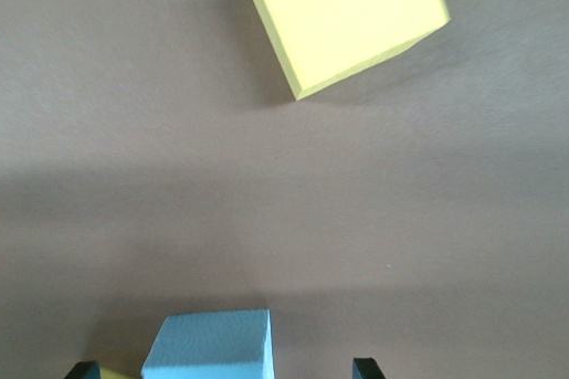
Input: If the image were flipped left-to-right, on which side of the light blue block at [207, 370] would the yellow block at [343, 8] be, left or right?
1: right
2: left
Output: 2
Input: To place a cup beside the light blue block at [207, 370] on the side away from the yellow block at [343, 8], should it go left or right of the light blue block at [207, 370] in the image?
1: left
2: right
Output: 1
